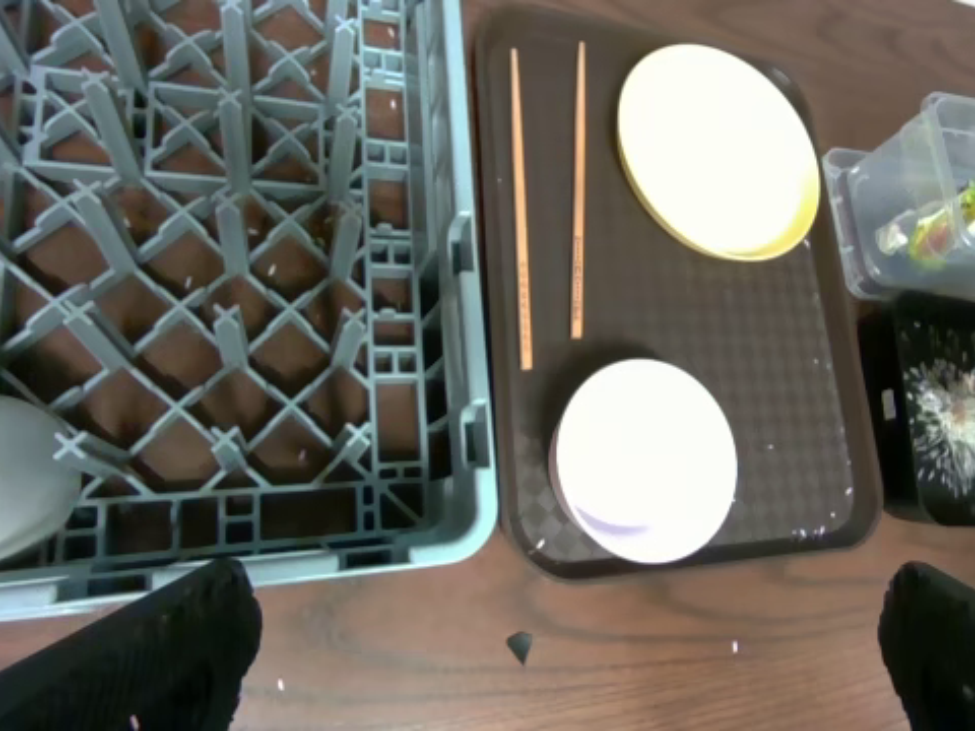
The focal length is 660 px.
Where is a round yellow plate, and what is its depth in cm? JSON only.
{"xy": [716, 149], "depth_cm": 52.9}
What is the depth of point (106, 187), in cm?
34.6
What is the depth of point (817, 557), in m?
0.48
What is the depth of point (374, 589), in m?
0.36
